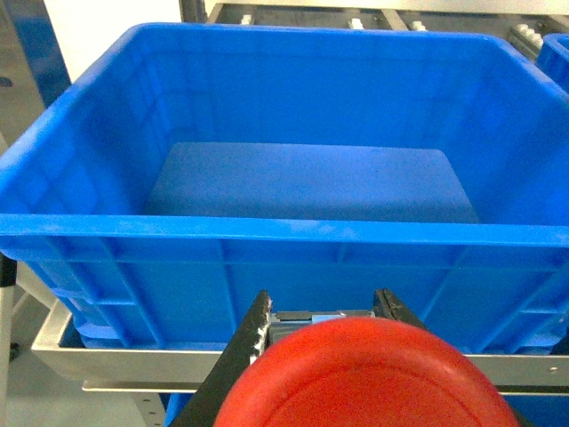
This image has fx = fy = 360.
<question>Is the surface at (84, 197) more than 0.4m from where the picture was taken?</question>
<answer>No.</answer>
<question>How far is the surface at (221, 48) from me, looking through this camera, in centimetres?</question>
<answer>42.0</answer>
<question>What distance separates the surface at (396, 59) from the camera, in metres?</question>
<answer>0.442</answer>
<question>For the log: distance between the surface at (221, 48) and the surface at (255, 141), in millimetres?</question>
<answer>122</answer>
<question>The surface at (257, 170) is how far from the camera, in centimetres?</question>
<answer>46.7</answer>
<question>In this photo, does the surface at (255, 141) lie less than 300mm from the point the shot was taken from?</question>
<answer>No.</answer>
